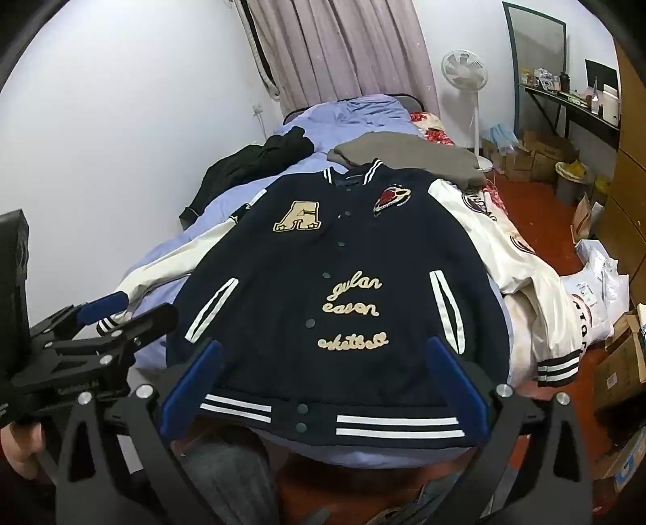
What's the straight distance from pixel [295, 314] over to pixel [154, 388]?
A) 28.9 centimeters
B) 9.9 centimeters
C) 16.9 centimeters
A) 28.9 centimeters

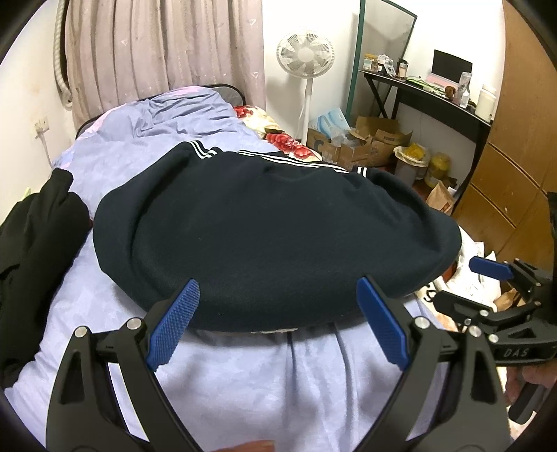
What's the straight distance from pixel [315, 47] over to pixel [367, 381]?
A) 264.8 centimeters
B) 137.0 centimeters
B) 137.0 centimeters

